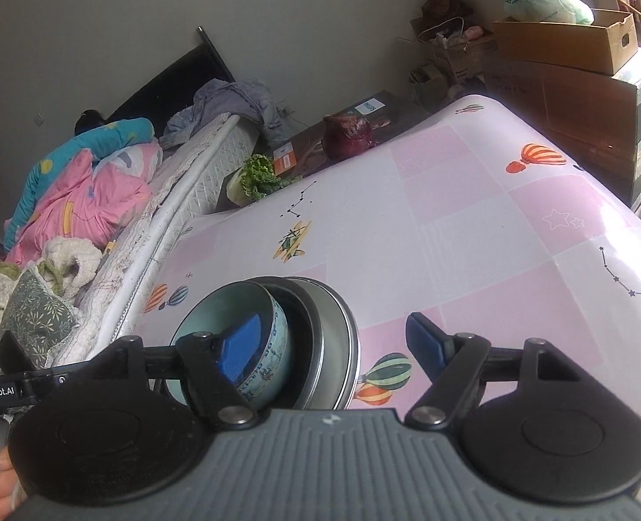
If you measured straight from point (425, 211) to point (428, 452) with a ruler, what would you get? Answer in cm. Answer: Close to 32.2 cm.
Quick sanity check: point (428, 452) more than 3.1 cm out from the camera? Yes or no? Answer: Yes.
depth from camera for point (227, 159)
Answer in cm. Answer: 127.6 cm, roughly.
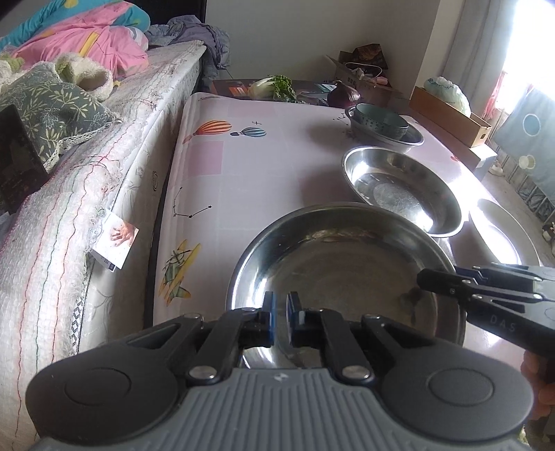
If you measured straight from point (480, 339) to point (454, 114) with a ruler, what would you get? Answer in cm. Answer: Close to 109.0 cm.
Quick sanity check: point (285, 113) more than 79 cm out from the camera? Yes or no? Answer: No.
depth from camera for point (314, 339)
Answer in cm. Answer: 9.8 cm, roughly.
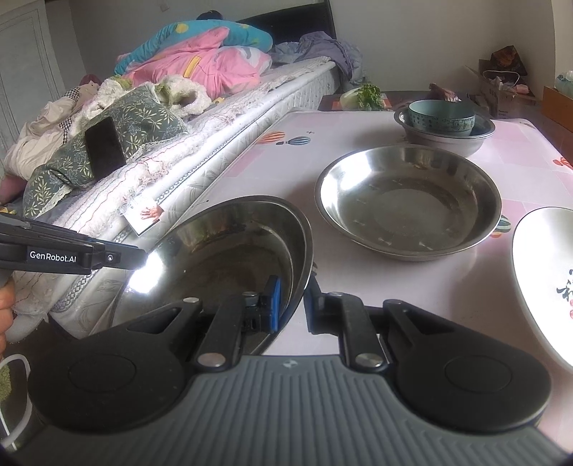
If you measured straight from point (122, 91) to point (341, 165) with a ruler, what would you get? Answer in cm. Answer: Close to 70.8 cm.
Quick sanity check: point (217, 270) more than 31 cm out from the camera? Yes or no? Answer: No.
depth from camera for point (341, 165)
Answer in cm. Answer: 31.7 cm, roughly.
